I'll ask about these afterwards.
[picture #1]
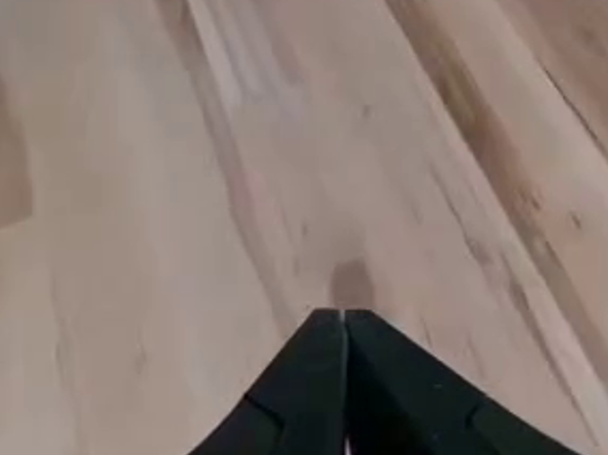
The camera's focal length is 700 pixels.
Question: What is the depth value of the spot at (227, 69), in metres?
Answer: 0.319 metres from the camera.

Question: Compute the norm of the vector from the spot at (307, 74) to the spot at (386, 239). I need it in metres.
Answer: About 0.091 metres apart.

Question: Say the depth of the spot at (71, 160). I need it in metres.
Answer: That's 0.308 metres.

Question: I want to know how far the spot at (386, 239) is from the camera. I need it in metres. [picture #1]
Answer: It's 0.265 metres away.

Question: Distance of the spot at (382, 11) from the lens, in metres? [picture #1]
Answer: The camera is 0.320 metres from the spot at (382, 11).

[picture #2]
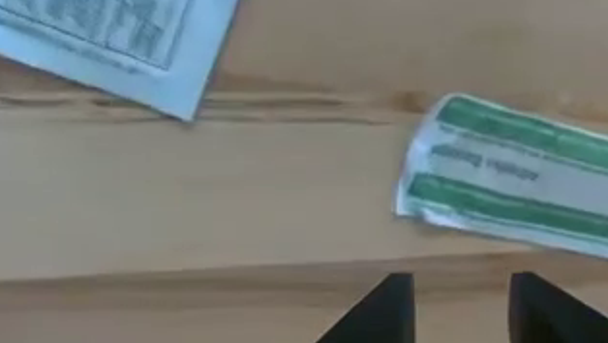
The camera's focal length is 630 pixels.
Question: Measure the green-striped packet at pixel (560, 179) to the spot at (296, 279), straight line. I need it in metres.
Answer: Looks like 0.071 metres.

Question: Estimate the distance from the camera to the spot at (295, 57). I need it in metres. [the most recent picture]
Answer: Roughly 0.137 metres from the viewpoint.

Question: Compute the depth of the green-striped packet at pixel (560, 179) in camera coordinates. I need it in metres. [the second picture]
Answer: It's about 0.151 metres away.

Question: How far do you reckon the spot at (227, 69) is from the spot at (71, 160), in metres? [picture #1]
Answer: Somewhere around 0.082 metres.

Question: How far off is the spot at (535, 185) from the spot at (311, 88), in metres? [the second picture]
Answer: 0.062 metres or so.

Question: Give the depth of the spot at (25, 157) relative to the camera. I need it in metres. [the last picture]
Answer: About 0.143 metres.

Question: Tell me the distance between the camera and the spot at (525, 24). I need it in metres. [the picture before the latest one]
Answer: Its depth is about 0.303 metres.

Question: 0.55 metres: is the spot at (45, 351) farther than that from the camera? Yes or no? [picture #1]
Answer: no

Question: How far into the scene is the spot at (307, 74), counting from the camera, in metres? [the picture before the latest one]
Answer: 0.310 metres from the camera.

